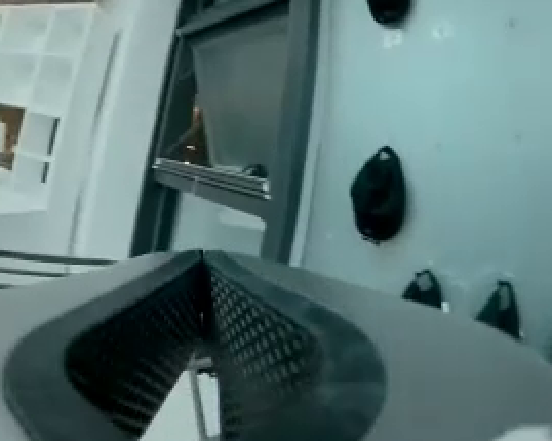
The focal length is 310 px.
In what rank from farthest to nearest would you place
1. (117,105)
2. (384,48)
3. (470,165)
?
(117,105) > (384,48) > (470,165)

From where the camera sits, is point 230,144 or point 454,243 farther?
point 230,144

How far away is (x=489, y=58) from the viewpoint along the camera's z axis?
675 millimetres

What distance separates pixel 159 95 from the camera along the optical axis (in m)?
1.490

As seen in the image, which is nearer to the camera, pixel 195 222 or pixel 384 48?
pixel 384 48

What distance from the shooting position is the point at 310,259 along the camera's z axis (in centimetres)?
105.2

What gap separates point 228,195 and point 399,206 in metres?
0.601

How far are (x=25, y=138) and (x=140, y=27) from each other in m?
0.895

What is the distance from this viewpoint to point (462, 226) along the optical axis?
77.1 cm

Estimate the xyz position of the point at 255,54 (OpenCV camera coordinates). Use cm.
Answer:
(-7.2, -74.0, 127.3)

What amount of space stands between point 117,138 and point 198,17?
76.6cm

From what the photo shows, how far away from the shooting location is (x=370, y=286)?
932 mm

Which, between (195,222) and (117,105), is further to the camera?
(195,222)

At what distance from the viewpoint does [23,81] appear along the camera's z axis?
1433 millimetres

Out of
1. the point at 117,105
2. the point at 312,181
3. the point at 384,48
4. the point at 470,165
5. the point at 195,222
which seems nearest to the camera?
the point at 470,165

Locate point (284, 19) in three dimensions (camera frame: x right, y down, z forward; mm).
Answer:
(65, -800, 1097)

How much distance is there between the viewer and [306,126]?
0.966 m

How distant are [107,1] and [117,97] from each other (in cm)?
115.7

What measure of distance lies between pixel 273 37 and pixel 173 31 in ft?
2.214

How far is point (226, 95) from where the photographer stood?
1476 mm

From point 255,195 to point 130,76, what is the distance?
0.942 m

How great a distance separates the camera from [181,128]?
1583mm

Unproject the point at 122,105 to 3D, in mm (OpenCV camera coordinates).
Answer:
(-767, -538, 1354)
